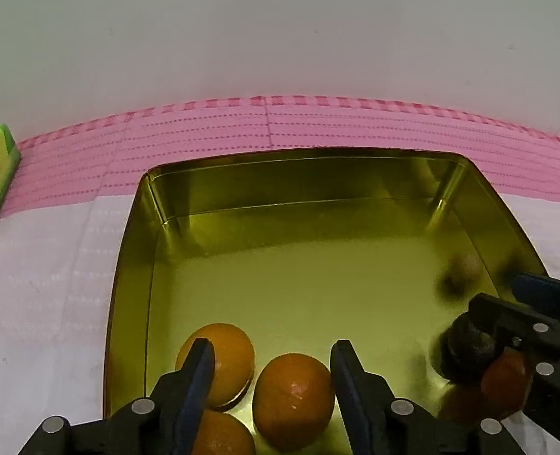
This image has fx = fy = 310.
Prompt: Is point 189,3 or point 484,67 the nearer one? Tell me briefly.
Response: Point 189,3 is closest.

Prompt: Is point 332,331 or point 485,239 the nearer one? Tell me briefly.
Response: Point 332,331 is closest.

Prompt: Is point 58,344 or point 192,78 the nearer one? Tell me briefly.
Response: Point 58,344 is closest.

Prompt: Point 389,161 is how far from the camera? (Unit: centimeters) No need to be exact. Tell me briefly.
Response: Roughly 21cm.

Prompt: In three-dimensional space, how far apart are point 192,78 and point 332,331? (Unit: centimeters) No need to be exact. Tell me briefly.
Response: ~31cm

